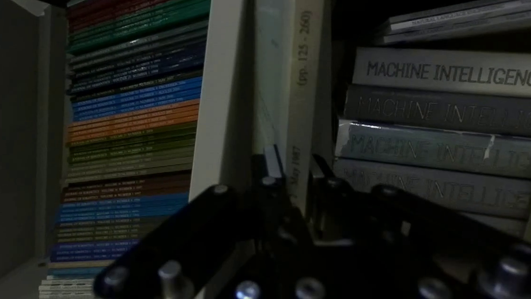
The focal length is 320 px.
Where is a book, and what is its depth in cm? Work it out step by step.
Location: (433, 70)
Opposite edges: (441, 90), (443, 50)
Apparent span = √((443 - 441)² + (90 - 50)²) = 40 px
Real span ≈ 4.1 cm
Depth = focal length · real span / apparent span = 320 · 4.1 / 40 = 32.8 cm
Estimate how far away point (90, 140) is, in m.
0.440
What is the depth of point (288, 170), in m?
0.137
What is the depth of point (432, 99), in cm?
33.5
